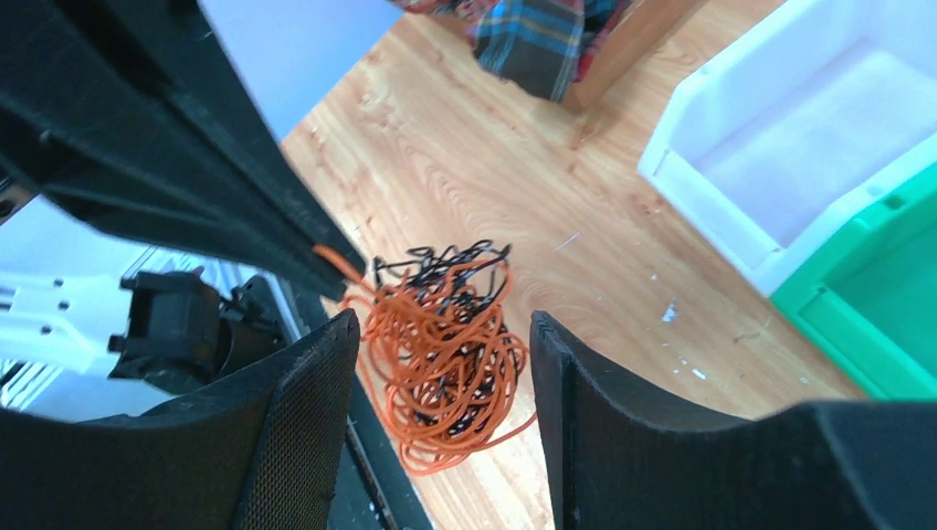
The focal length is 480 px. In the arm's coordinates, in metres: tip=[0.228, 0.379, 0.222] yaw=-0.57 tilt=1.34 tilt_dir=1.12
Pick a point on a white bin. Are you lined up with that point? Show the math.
White bin: at (795, 133)
Spot straight below the gripper: (496, 354)
Error right in the image ≈ 0.157 m
Error up in the image ≈ 0.170 m
Image right, in the arm's axes = (cos(yaw), sin(yaw)) = (cos(-0.57), sin(-0.57)) = (0.842, -0.540)
Image up, in the arm's axes = (-sin(yaw), cos(yaw)) = (0.540, 0.842)
Move = error right × image right + error up × image up = 0.157 × (0.842, -0.540) + 0.170 × (0.540, 0.842) = (0.224, 0.058) m
Goal = tip + move = (0.228, 0.379) + (0.224, 0.058) = (0.452, 0.437) m
Length of the move = √(0.224² + 0.058²) = 0.231 m
Lined up (within 0.02 m)? 0.231 ≥ 0.02, so no
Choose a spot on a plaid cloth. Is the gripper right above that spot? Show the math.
Plaid cloth: at (535, 38)
Spot straight below the gripper: (496, 354)
Error right in the image ≈ 0.011 m
Error up in the image ≈ 0.237 m
Image right, in the arm's axes = (cos(yaw), sin(yaw)) = (cos(-0.57), sin(-0.57)) = (0.842, -0.540)
Image up, in the arm's axes = (-sin(yaw), cos(yaw)) = (0.540, 0.842)
Move = error right × image right + error up × image up = 0.011 × (0.842, -0.540) + 0.237 × (0.540, 0.842) = (0.137, 0.194) m
Goal = tip + move = (0.228, 0.379) + (0.137, 0.194) = (0.365, 0.573) m
Length of the move = √(0.137² + 0.194²) = 0.237 m
Lined up (within 0.02 m)? 0.237 ≥ 0.02, so no
